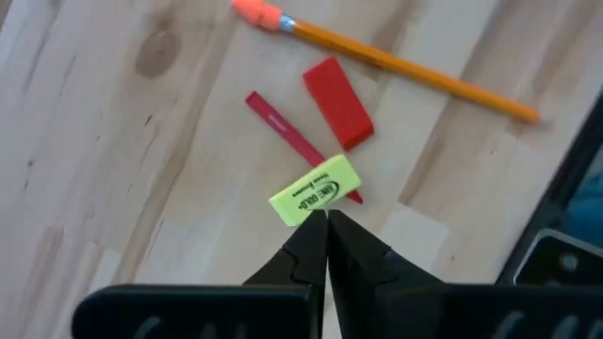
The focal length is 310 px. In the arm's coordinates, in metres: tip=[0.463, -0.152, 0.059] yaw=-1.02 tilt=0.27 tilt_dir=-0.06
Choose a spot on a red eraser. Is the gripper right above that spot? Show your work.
Red eraser: pixel (325, 79)
Spot straight below the gripper: (304, 193)
Offset right in the image ≈ 0.011 m
Offset up in the image ≈ 0.062 m
Image right, in the arm's axes = (cos(yaw), sin(yaw)) = (cos(-1.02), sin(-1.02)) = (0.523, -0.852)
Image up, in the arm's axes = (-sin(yaw), cos(yaw)) = (0.852, 0.523)
Move = offset right × image right + offset up × image up = 0.011 × (0.523, -0.852) + 0.062 × (0.852, 0.523) = (0.059, 0.023) m
Goal = tip + move = (0.463, -0.152) + (0.059, 0.023) = (0.522, -0.129) m
Length of the move = √(0.059² + 0.023²) = 0.063 m
Lined up (within 0.02 m)? 0.063 ≥ 0.02, so no
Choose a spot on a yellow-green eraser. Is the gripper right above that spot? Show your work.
Yellow-green eraser: pixel (332, 180)
Spot straight below the gripper: (304, 193)
Offset right in the image ≈ 0.014 m
Offset up in the image ≈ 0.008 m
Image right, in the arm's axes = (cos(yaw), sin(yaw)) = (cos(-1.02), sin(-1.02)) = (0.523, -0.852)
Image up, in the arm's axes = (-sin(yaw), cos(yaw)) = (0.852, 0.523)
Move = offset right × image right + offset up × image up = 0.014 × (0.523, -0.852) + 0.008 × (0.852, 0.523) = (0.014, -0.008) m
Goal = tip + move = (0.463, -0.152) + (0.014, -0.008) = (0.477, -0.160) m
Length of the move = √(0.014² + (-0.008)²) = 0.016 m
Lined up (within 0.02 m)? 0.016 < 0.02, so yes
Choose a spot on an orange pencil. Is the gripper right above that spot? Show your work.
Orange pencil: pixel (262, 14)
Spot straight below the gripper: (304, 193)
Offset right in the image ≈ -0.022 m
Offset up in the image ≈ 0.092 m
Image right, in the arm's axes = (cos(yaw), sin(yaw)) = (cos(-1.02), sin(-1.02)) = (0.523, -0.852)
Image up, in the arm's axes = (-sin(yaw), cos(yaw)) = (0.852, 0.523)
Move = offset right × image right + offset up × image up = -0.022 × (0.523, -0.852) + 0.092 × (0.852, 0.523) = (0.067, 0.067) m
Goal = tip + move = (0.463, -0.152) + (0.067, 0.067) = (0.530, -0.085) m
Length of the move = √(0.067² + 0.067²) = 0.095 m
Lined up (within 0.02 m)? 0.095 ≥ 0.02, so no
